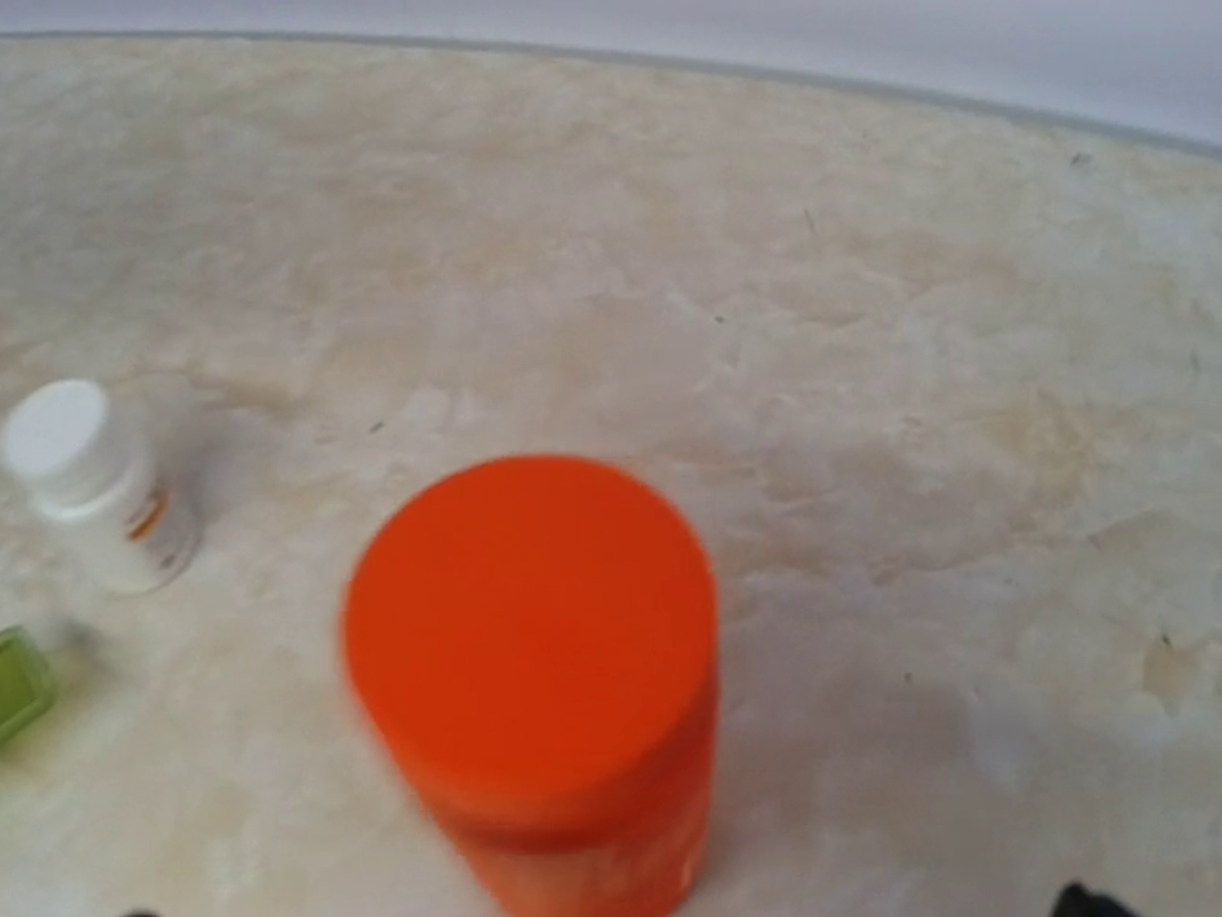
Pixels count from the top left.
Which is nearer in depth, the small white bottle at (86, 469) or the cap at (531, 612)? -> The cap.
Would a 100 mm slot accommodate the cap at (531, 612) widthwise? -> Yes.
